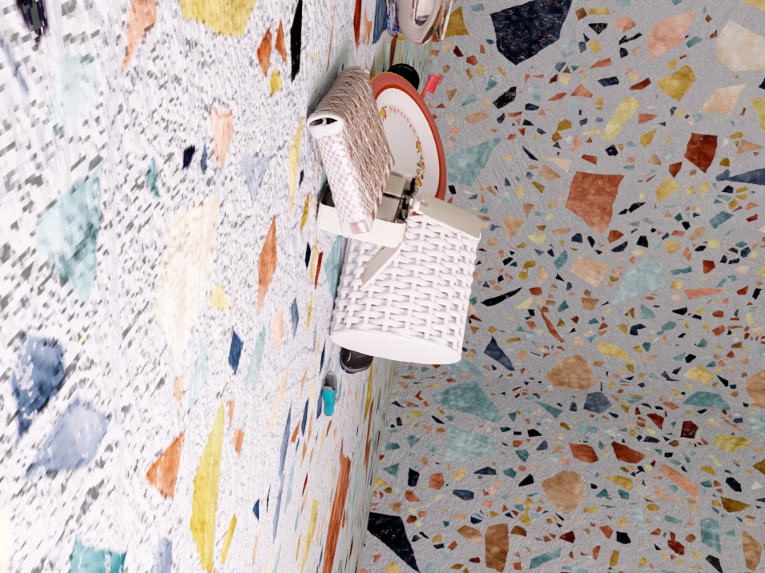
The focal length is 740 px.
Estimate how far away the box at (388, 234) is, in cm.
84.0
